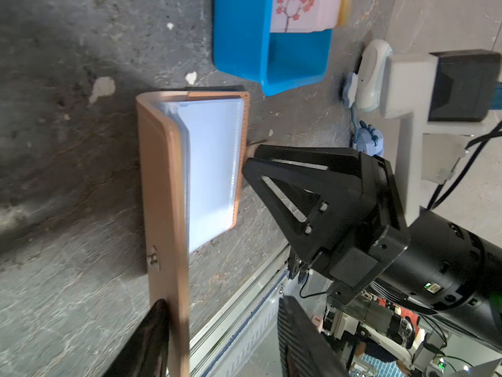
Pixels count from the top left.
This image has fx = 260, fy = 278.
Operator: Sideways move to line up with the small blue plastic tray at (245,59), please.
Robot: 1.0 cm to the right.
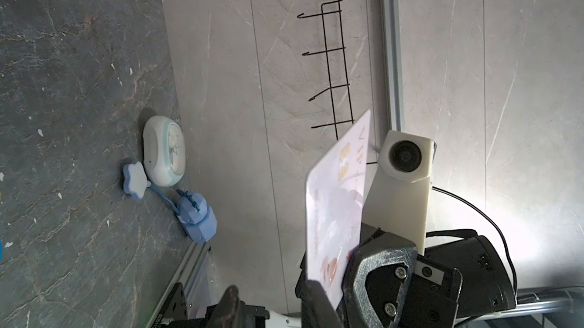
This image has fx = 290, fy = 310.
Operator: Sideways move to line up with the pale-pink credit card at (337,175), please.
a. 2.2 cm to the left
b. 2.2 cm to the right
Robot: b. 2.2 cm to the right
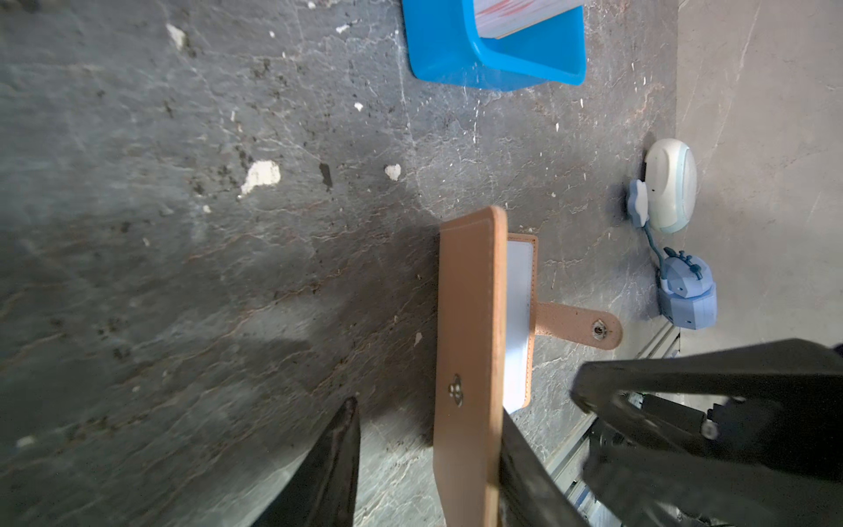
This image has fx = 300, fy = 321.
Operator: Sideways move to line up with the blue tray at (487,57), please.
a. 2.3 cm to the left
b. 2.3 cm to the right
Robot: b. 2.3 cm to the right
